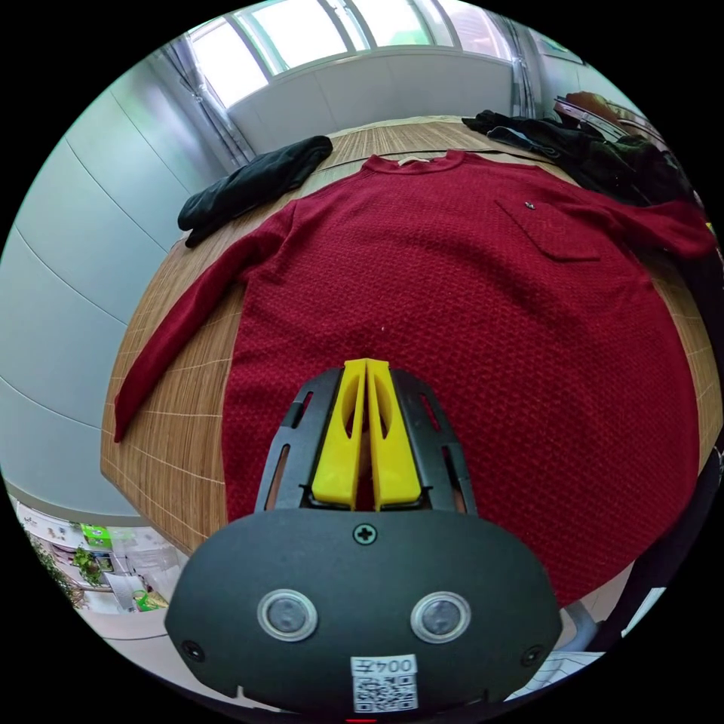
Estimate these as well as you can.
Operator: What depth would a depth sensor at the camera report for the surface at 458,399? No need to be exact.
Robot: approx. 5 in
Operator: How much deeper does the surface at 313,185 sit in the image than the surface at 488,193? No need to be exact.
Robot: approx. 6 in
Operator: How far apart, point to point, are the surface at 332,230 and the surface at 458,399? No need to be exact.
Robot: approx. 10 in
